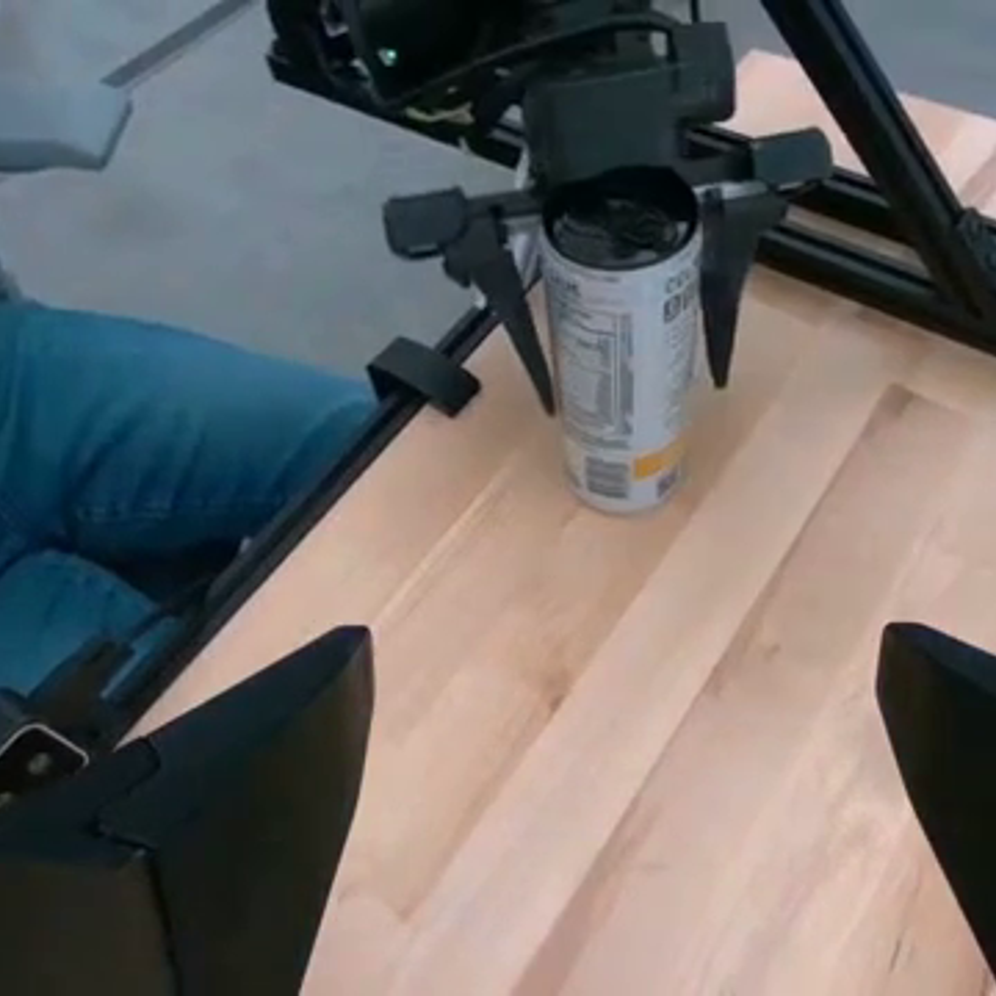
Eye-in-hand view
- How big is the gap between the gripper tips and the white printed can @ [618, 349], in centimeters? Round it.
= 25
